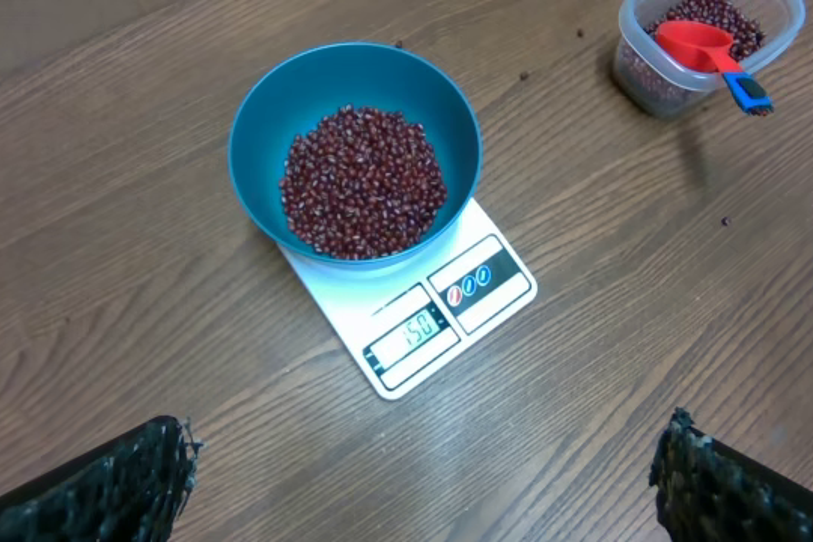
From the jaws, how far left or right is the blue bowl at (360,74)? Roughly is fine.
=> 5 cm to the left.
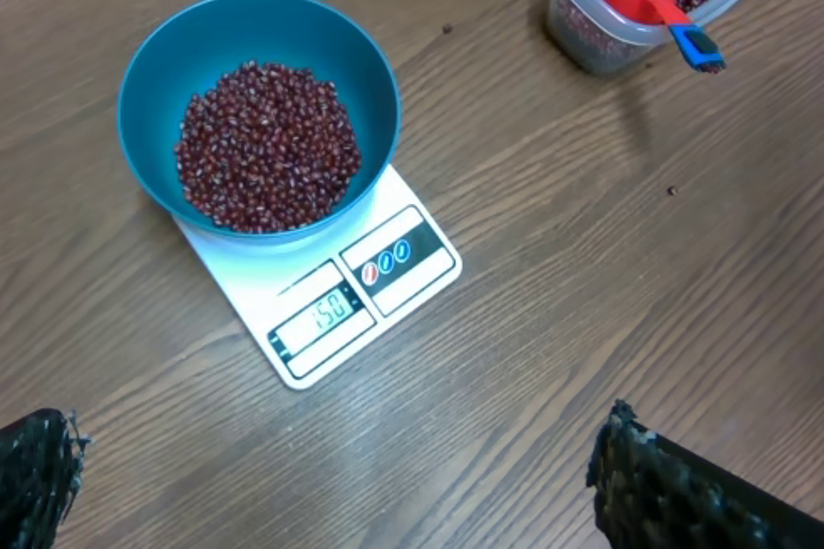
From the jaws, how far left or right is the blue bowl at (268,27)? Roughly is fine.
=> 5 cm to the left.
